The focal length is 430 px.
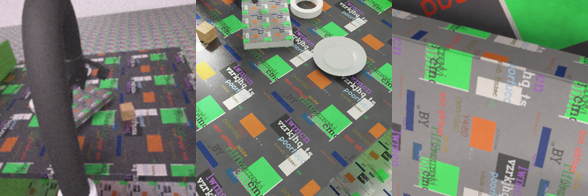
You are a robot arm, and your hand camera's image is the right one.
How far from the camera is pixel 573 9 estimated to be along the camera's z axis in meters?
0.185

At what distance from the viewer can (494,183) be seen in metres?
0.213

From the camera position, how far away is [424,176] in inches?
8.86

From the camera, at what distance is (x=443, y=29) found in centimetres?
20.0
